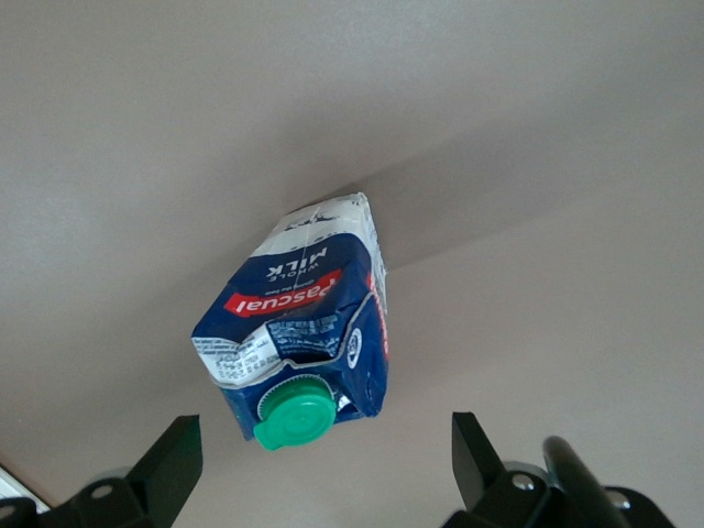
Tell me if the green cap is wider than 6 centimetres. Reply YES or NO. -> NO
